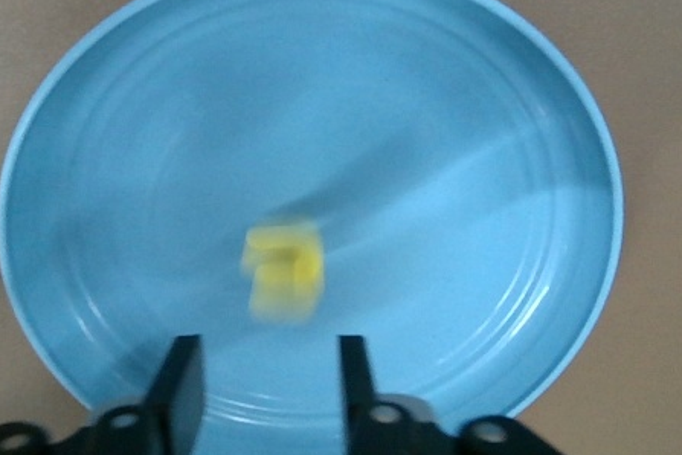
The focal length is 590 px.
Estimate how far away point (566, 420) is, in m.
0.252
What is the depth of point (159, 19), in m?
0.165
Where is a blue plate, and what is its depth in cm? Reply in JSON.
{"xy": [357, 93], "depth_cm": 18.7}
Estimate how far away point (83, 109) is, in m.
0.179
